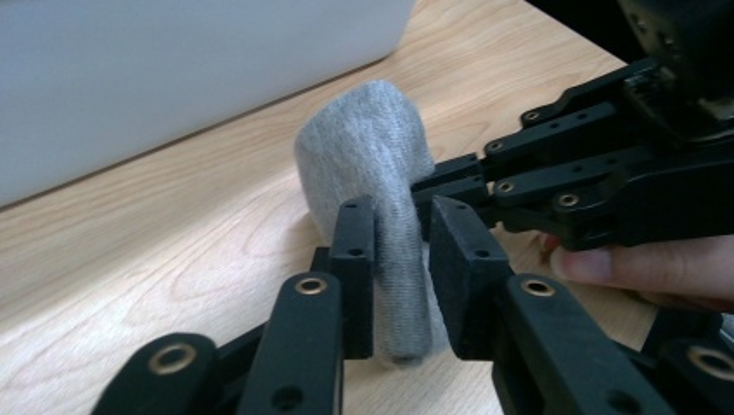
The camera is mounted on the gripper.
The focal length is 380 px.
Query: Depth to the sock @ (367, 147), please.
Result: Estimated at 4.6 inches.
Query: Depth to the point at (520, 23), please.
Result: Estimated at 14.1 inches.
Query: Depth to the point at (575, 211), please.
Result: Estimated at 4.5 inches.
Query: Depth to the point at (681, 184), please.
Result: Estimated at 4.2 inches.
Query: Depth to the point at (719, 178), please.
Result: Estimated at 4.1 inches.
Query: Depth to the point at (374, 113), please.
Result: Estimated at 4.8 inches.
